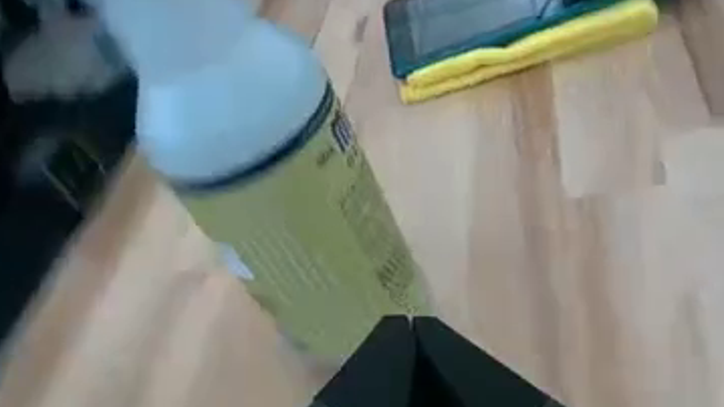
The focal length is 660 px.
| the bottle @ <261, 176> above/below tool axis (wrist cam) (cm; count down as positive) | -0.4 |
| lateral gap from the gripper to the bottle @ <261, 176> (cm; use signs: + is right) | -3.8 |
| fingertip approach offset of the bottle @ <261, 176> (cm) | 9.2 |
